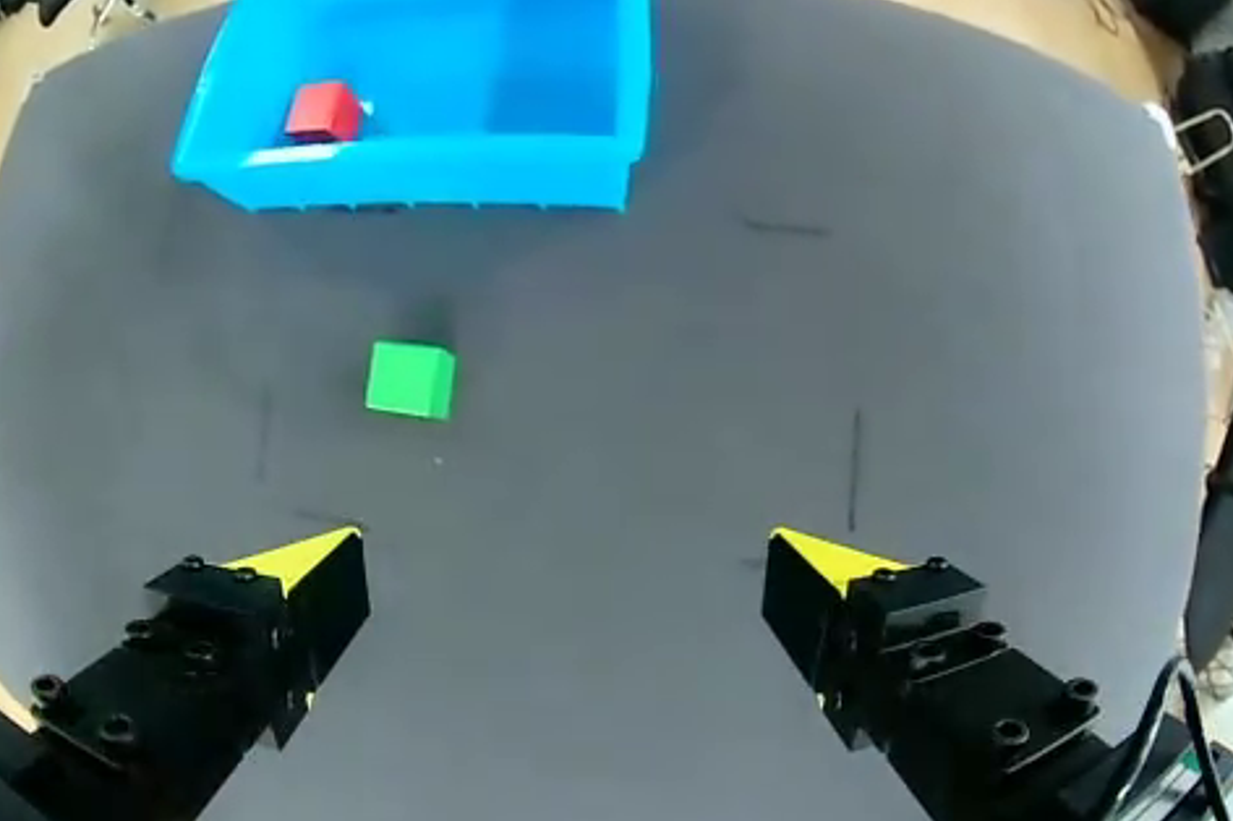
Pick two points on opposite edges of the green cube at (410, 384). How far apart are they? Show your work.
Actual span ≈ 2.9 cm
Edges: (406, 413), (416, 346)
Span in the image = √((416 - 406)² + (413 - 346)²) = 68 px
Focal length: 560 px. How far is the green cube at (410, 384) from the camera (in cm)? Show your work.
Depth = focal length × actual span / span in the image = 560 × 2.9 / 68 = 23.9 cm
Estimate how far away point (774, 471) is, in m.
0.242
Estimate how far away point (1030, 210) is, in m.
0.250
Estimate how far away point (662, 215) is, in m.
0.262
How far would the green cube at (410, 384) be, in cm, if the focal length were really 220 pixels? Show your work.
Depth = focal length × actual span / span in the image = 220 × 2.9 / 68 = 9.4 cm
